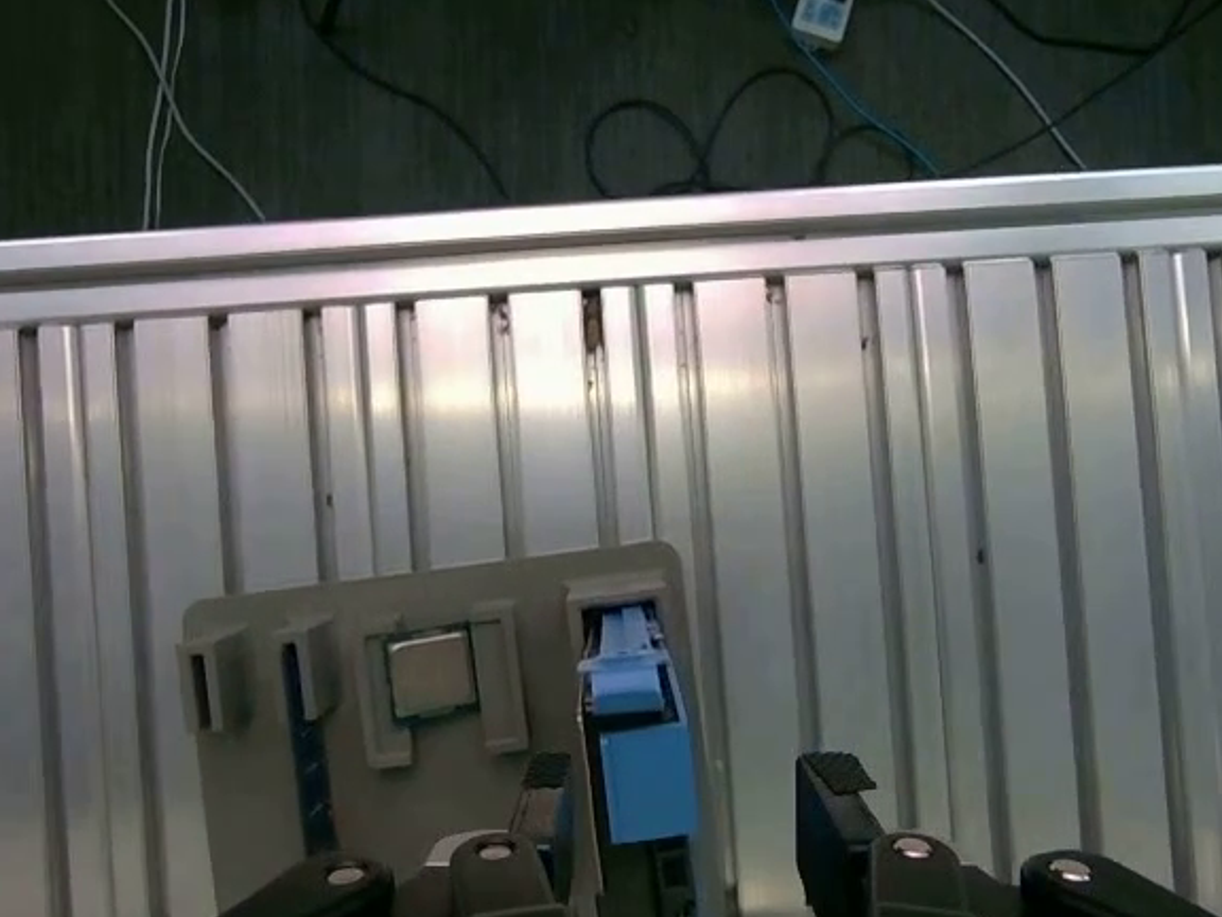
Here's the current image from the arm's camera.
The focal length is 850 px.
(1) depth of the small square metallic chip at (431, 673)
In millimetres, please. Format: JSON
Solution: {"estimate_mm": 339}
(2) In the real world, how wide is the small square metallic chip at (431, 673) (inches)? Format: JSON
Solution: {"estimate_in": 1.3}
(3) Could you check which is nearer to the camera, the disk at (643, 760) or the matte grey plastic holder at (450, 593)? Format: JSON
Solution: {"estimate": "disk"}
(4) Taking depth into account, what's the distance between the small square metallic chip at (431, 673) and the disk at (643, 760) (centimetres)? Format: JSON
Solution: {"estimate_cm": 16.4}
